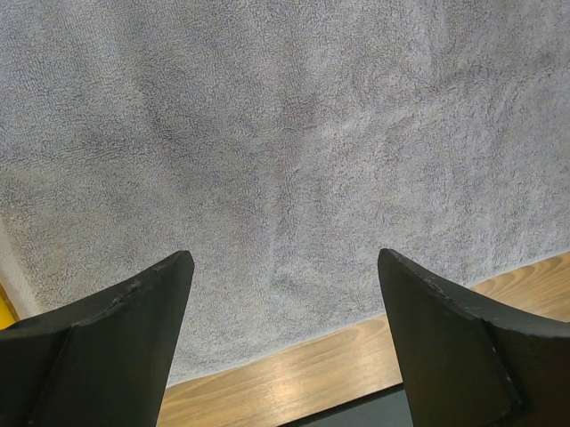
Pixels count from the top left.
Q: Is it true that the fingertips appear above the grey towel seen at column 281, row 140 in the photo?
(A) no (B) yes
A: (A) no
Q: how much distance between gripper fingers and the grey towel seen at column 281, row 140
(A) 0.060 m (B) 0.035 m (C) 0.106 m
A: (C) 0.106 m
